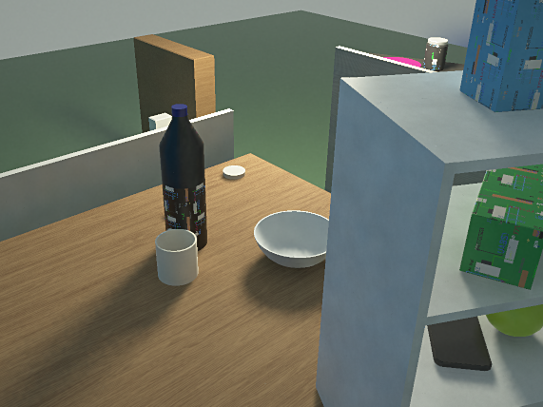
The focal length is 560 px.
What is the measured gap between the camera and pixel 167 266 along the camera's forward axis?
3.544 feet

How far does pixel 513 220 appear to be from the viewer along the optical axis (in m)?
0.56

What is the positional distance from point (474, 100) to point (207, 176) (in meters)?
0.99

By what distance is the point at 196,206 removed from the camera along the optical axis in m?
1.15

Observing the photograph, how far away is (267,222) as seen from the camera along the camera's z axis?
122.0cm

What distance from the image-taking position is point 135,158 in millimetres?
1481

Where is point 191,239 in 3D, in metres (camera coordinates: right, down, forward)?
(-0.159, 0.071, 1.125)

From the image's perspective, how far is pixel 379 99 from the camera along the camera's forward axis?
58.4 cm

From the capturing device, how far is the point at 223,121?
1.64 metres

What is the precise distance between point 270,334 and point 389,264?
18.19 inches

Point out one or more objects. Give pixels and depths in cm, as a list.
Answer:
- bottle (184, 176): 110.4 cm
- box (510, 224): 55.2 cm
- bowl (293, 238): 123.7 cm
- cap (234, 172): 150.0 cm

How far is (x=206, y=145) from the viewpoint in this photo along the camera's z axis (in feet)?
5.36

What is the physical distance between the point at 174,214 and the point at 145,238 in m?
0.13

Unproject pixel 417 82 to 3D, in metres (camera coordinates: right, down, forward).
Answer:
(0.166, -0.138, 0.638)

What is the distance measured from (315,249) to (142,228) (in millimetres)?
393
